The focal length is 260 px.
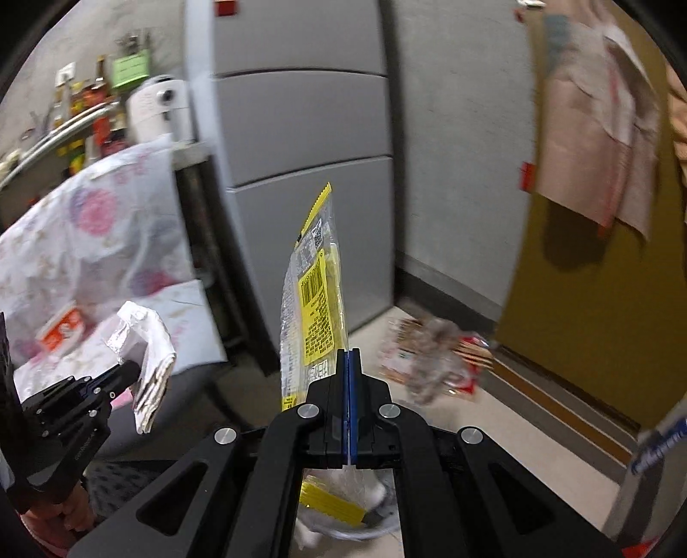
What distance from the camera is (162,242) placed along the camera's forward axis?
474 mm

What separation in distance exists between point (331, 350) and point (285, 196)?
0.545 metres

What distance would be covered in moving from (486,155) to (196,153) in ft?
2.486

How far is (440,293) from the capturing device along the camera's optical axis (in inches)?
37.01

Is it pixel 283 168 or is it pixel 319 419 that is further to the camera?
pixel 283 168

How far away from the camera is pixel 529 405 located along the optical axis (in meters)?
0.625

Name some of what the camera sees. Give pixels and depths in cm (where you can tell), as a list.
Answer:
- shelf (66,128)
- clear yellow-edged packet (311,301)
- blurred bin (369,522)
- tall grey refrigerator (300,129): 53.4 cm
- white rice cooker (156,107): 49.8 cm

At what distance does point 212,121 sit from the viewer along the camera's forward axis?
0.441m

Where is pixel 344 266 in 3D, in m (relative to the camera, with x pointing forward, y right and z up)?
(0.814, -0.006, 0.080)

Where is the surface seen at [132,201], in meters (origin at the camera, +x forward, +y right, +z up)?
(0.410, -0.462, 0.197)

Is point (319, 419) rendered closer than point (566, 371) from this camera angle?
Yes

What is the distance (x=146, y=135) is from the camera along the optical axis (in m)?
0.529

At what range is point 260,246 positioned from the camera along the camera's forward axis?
2.012 ft

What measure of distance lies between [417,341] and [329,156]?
597mm

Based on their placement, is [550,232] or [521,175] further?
[521,175]

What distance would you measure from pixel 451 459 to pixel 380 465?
0.021 m

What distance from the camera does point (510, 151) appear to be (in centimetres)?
51.4

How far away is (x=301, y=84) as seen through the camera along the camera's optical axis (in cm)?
47.4
